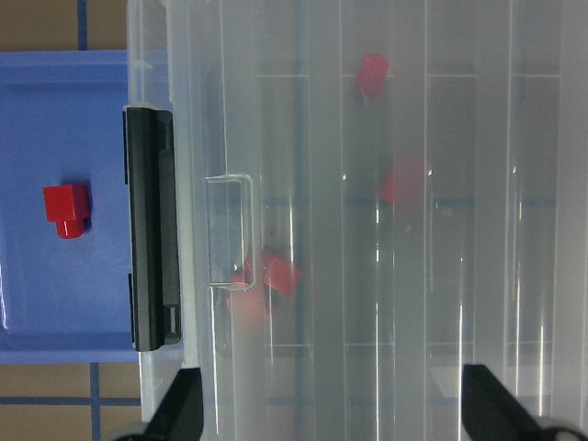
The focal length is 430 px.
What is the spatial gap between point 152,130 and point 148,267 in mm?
95

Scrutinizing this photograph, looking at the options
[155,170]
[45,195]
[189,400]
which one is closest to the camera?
[189,400]

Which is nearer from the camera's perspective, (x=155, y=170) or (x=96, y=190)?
(x=155, y=170)

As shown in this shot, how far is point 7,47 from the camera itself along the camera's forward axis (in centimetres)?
45.2

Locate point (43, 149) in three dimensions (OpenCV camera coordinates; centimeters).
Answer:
(-27.4, -7.9, 46.2)

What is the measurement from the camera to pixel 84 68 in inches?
17.06

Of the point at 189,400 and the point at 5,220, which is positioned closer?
the point at 189,400

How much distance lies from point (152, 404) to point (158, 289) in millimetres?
85

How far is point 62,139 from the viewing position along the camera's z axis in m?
0.46

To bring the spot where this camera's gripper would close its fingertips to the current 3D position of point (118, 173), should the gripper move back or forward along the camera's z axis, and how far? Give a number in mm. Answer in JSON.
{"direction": "forward", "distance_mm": 303}

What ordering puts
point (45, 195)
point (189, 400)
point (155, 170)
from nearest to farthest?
point (189, 400) → point (155, 170) → point (45, 195)

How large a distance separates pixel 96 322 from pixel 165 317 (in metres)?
0.22

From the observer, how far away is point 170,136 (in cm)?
29.9

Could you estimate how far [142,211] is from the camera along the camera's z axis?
11.53 inches

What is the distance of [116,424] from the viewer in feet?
1.62

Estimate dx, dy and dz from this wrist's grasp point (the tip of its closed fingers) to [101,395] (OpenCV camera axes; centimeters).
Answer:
(-23.7, 14.2, 32.9)

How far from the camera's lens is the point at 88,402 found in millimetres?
490

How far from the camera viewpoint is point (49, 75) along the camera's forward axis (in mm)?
444

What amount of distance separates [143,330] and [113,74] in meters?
0.28

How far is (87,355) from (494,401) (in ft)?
1.49

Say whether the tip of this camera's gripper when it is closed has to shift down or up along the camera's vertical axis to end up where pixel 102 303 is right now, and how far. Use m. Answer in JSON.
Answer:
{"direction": "down", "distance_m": 0.034}

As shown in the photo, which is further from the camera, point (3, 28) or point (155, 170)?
point (3, 28)

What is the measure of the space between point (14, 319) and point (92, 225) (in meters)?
0.14

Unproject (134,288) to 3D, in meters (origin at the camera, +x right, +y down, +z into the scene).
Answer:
(-0.114, 0.046, 0.301)

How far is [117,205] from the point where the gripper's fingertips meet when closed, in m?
0.38

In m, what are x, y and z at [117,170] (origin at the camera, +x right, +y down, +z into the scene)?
(-0.195, -0.056, 0.463)

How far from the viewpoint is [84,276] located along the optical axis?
47.4 centimetres
